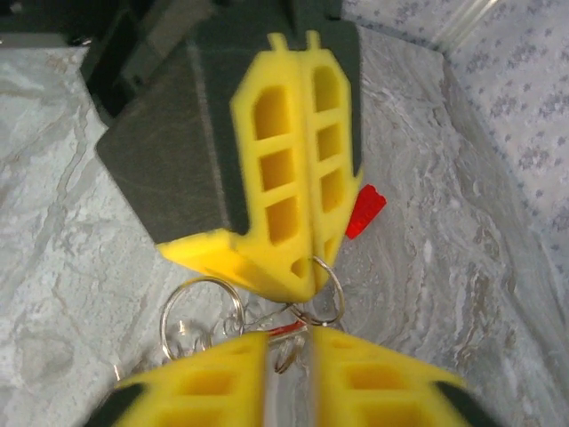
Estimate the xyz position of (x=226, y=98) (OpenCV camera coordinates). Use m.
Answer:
(-0.010, -0.020, 0.059)

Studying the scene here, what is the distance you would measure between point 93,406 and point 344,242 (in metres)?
0.254

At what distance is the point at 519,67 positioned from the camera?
607 mm

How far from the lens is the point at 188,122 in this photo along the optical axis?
0.199 ft

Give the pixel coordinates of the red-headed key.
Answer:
[286, 329]

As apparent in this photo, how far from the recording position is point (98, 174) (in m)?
0.293

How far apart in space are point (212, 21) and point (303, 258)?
0.176ft

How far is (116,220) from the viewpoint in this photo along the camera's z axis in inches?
11.09

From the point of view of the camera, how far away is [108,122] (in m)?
0.100

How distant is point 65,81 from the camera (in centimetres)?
32.3

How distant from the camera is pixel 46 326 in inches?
9.04

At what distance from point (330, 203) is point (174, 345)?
0.697ft

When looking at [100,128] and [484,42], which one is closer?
[100,128]

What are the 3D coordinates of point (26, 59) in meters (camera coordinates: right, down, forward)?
(-0.240, -0.143, 0.318)

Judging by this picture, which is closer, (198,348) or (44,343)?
(44,343)

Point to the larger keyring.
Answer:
(201, 310)

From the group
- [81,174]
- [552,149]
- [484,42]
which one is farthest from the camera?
[484,42]

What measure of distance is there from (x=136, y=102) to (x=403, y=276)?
14.18 inches

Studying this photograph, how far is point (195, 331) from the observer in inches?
10.50
